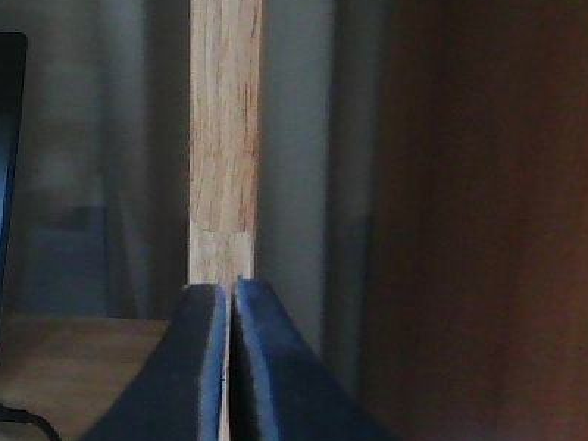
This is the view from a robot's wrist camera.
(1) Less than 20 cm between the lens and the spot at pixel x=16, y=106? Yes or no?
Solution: No
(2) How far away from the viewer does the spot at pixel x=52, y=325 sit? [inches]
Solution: 20.5 in from the camera.
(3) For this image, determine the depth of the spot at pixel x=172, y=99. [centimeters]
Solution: Approximately 58.7 cm.
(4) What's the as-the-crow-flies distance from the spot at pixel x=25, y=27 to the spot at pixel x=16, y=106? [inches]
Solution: Straight line: 4.1 in.
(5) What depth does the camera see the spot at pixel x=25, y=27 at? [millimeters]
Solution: The depth is 551 mm.
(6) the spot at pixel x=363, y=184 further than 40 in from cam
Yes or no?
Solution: No
